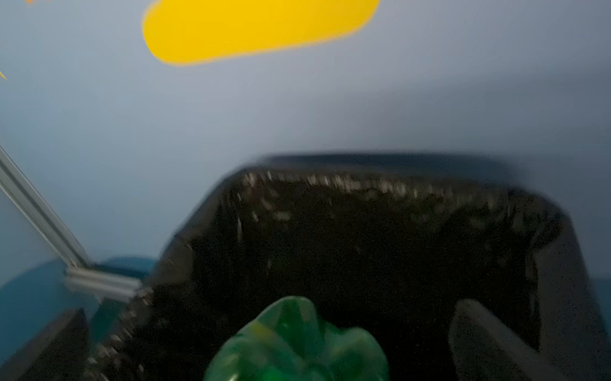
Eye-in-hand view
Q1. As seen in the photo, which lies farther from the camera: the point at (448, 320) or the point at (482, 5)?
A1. the point at (448, 320)

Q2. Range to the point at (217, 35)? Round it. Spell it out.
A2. thirteen inches

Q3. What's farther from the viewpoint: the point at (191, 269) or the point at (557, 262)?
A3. the point at (191, 269)

